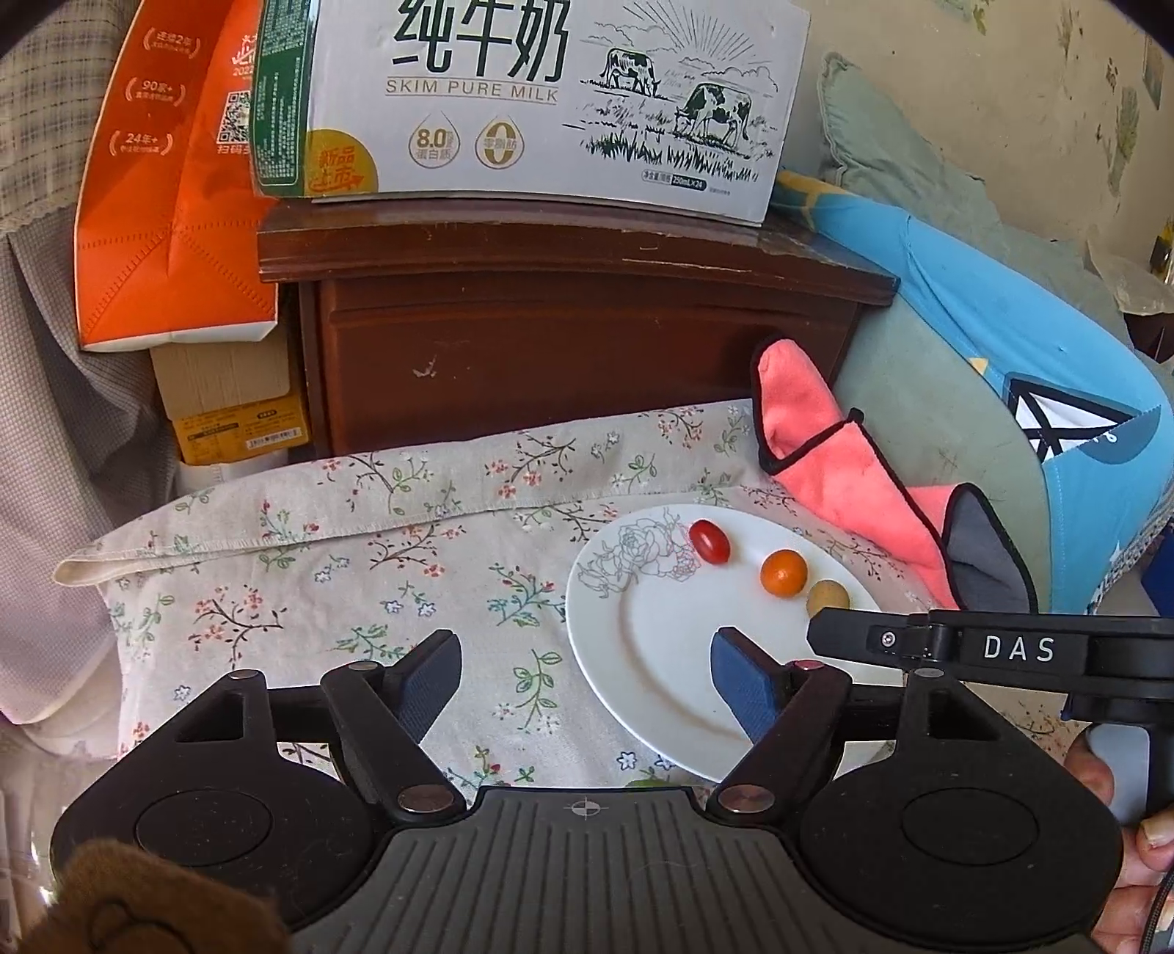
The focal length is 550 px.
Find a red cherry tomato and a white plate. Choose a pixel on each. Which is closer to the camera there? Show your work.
Red cherry tomato: pixel (709, 541), depth ≈ 33.0 cm
White plate: pixel (646, 660), depth ≈ 27.1 cm
Comparison: 27.1 < 33.0
Closer: white plate
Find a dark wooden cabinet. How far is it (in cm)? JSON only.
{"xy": [572, 346], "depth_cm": 34.7}
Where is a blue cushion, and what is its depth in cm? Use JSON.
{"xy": [1027, 354], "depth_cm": 30.5}
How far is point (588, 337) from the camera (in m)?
0.348
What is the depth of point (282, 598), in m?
0.262
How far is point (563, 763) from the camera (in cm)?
22.5
